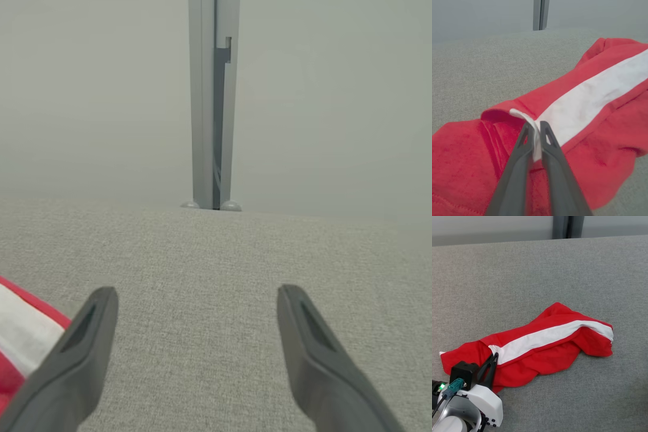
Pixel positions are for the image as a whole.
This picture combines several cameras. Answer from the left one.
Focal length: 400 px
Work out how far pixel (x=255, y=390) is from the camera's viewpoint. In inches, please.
7.8 in.
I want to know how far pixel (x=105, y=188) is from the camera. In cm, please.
73.8 cm.
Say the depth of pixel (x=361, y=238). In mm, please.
365 mm.
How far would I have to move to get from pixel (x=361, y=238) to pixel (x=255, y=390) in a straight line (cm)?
21.1 cm.
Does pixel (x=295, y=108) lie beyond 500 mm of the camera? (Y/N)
Y.
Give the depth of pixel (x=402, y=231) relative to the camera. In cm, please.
38.1 cm.
